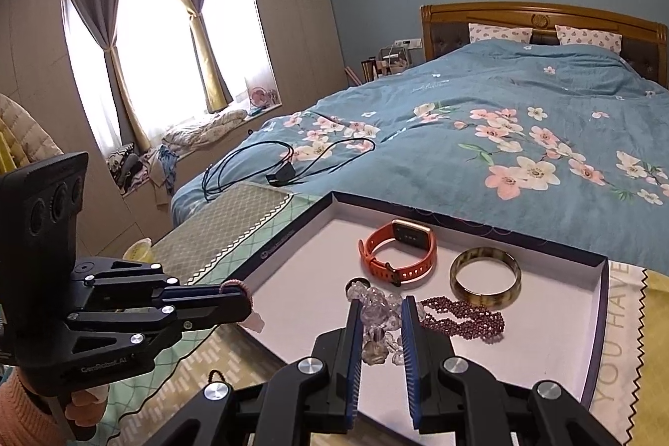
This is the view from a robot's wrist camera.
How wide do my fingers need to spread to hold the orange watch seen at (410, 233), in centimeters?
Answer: 6.7
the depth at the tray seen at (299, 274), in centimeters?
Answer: 29.7
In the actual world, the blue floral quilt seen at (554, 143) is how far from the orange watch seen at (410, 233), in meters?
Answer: 0.542
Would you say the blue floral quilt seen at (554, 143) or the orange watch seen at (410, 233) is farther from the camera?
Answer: blue floral quilt
